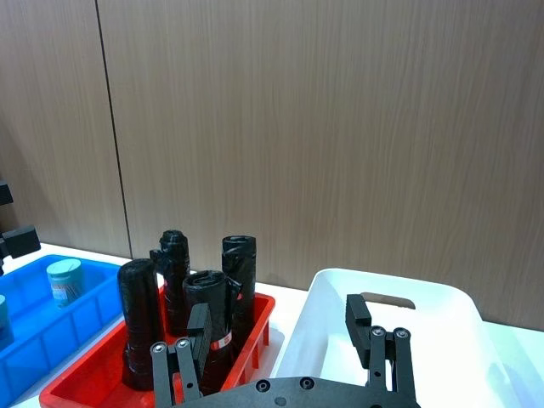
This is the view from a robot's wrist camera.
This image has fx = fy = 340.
- Looking at this photo, what's the depth of the spot at pixel (152, 46)? (in meters) No need to be exact.
- Roughly 0.59 metres.
- Looking at this photo, what's the depth of the spot at pixel (48, 172)? (in meters) No need to be exact.
- Roughly 0.74 metres.
- Looking at this photo, what's the depth of the spot at pixel (29, 90)? (in meters) No need to be exact.
- Roughly 0.69 metres.
- Looking at this photo, what's the depth of the spot at pixel (202, 224)? (in meters) No need to be exact.
- Roughly 0.66 metres.
- Looking at this photo, what's the depth of the spot at pixel (290, 113)? (in meters) No need to be exact.
- Roughly 0.55 metres.
- Looking at this photo, what's the depth of the spot at pixel (371, 347)? (in meters) No need to be exact.
- Roughly 0.14 metres.
- Work out how far the spot at pixel (28, 41) is from the camera's viewpoint. (in meters) No need to be exact.
- Roughly 0.65 metres.
